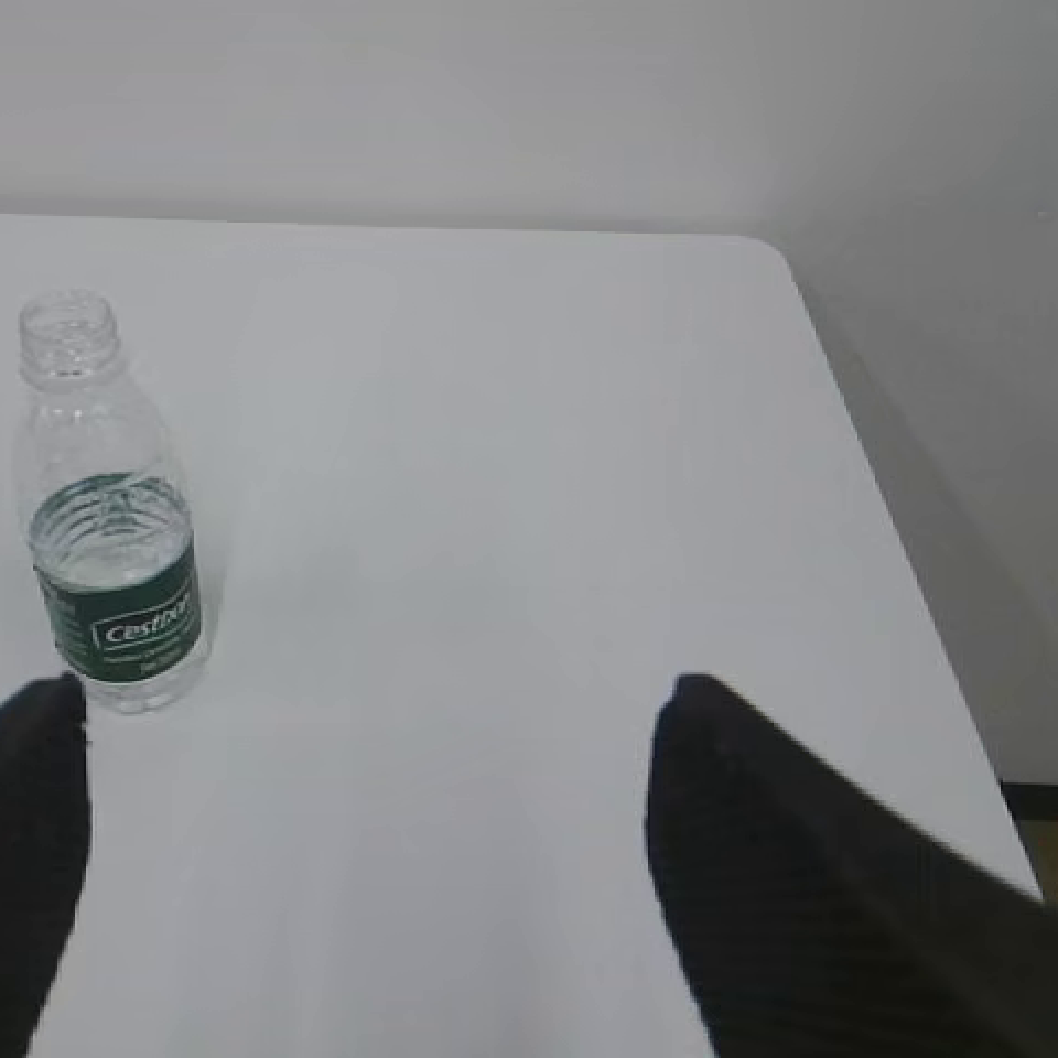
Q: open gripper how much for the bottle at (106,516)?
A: Measured across, the bottle at (106,516) comes to 5.6cm.
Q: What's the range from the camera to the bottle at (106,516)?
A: Seen from the camera, the bottle at (106,516) lies at a depth of 36.7cm.
